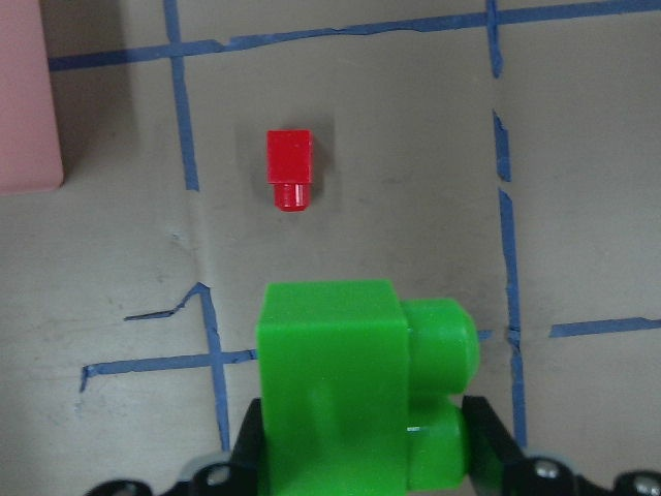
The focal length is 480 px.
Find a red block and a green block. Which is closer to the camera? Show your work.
Red block: at (287, 147), depth ≈ 33.3 cm
Green block: at (362, 366), depth ≈ 11.7 cm
Depths: 11.7 < 33.3
Answer: green block
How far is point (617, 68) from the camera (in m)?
0.35
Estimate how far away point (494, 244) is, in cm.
36.9
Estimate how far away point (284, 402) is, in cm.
12.0
